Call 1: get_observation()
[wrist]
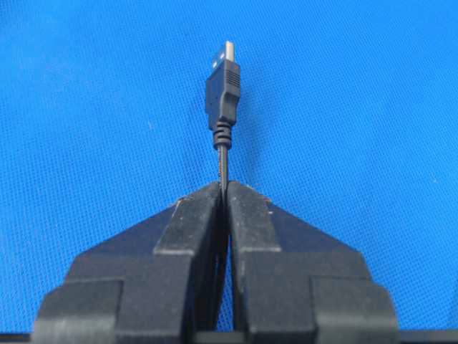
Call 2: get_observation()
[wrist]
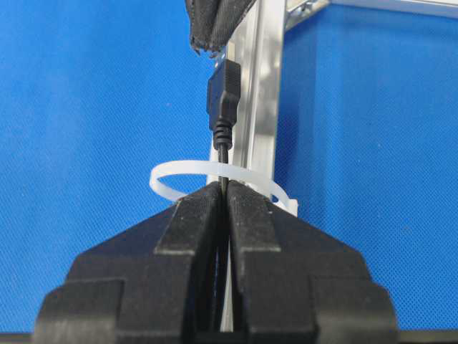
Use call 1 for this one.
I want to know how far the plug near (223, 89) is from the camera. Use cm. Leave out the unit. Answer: 16.3
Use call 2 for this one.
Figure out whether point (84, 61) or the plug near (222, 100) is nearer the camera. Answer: plug near (222, 100)
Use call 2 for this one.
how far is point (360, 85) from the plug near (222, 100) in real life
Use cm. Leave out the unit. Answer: 12.6
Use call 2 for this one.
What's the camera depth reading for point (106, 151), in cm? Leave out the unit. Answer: 24.2
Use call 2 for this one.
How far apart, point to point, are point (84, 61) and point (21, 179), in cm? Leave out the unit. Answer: 7.6
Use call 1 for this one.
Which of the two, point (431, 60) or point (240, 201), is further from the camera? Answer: point (431, 60)
